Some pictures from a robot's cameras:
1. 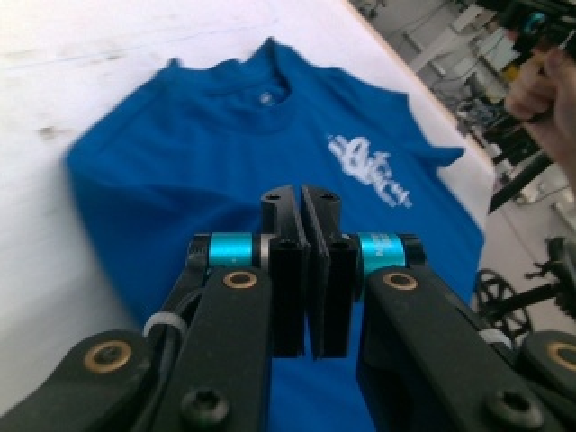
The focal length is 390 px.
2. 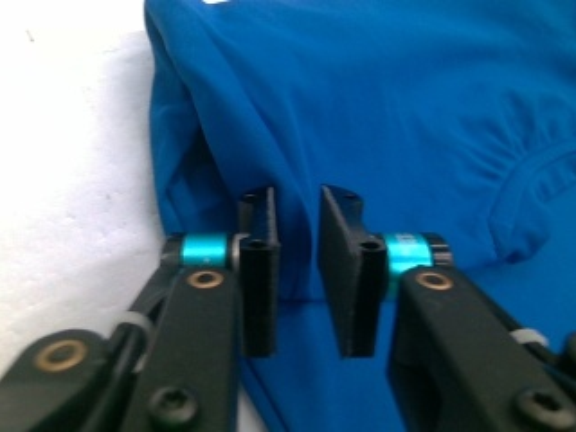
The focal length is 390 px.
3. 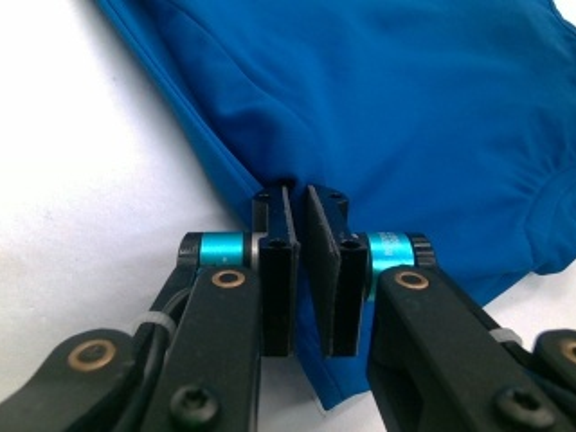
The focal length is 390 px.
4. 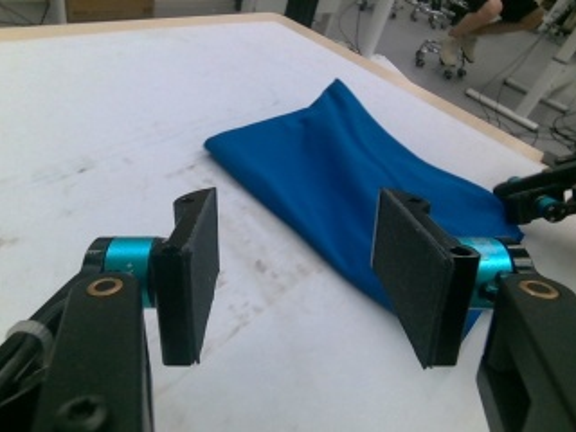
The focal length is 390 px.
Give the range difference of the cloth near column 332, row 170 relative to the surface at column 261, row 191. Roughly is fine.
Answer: 4 cm
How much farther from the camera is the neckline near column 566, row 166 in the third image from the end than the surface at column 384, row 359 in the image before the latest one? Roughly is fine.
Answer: 13 cm
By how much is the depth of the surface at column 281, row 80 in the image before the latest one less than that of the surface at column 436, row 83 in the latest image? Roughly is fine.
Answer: 256 cm
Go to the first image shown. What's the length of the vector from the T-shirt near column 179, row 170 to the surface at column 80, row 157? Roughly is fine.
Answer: 5 cm
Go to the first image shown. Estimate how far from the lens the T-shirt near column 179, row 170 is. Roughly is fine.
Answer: 21 cm
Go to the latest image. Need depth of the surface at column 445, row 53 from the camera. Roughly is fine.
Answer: 281 cm
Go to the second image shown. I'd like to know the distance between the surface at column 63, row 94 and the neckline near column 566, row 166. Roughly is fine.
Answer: 23 cm
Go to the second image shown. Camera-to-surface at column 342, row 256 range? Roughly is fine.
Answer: 8 cm
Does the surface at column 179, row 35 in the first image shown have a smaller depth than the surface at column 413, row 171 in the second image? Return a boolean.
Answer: false
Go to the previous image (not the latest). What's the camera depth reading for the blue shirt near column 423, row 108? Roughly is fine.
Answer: 18 cm
